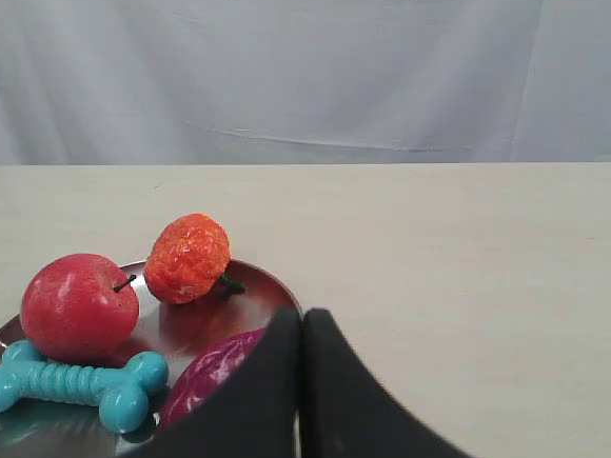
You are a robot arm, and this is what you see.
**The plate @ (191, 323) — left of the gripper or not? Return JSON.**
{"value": true}

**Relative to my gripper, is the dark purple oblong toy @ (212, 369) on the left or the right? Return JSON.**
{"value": "left"}

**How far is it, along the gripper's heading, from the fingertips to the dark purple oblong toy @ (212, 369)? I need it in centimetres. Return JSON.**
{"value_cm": 18.5}

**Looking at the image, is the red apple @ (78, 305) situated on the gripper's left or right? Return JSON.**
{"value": "left"}

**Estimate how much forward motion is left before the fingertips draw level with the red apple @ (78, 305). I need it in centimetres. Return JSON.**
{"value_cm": 23.1}

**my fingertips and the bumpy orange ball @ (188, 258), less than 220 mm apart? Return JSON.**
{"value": false}

